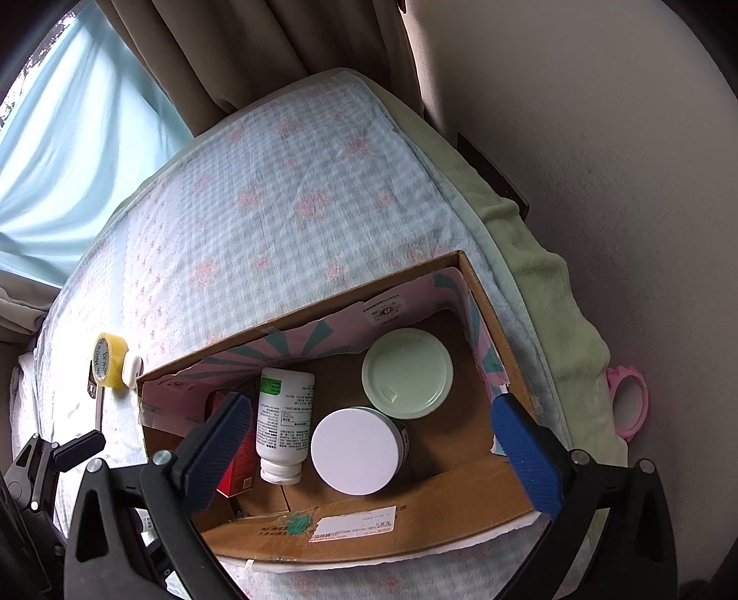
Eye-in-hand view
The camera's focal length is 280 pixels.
- how far apart the spot at x=167, y=435 and the spot at x=244, y=392
In centimetres, please.
- 10 cm
- how far apart the spot at x=466, y=87 and the spot at x=216, y=129
In centimetres, please.
- 53 cm
- how far apart the spot at x=421, y=164 and the spot at x=598, y=279
In centimetres, please.
- 32 cm
- Say the depth of the spot at x=598, y=279. In centimetres, please.
- 33 cm
- Quick one: depth of the spot at x=167, y=435 (centimetres)?
- 21 cm
- The spot at x=421, y=164 or the spot at x=528, y=426, farther from camera?
- the spot at x=421, y=164
- Say which is nearer to the lens: the spot at x=244, y=392 or the spot at x=466, y=87.
- the spot at x=244, y=392
- Tell me how far into the scene the spot at x=216, y=129 sits, measured from the camera. In centimetres, please.
- 45 cm
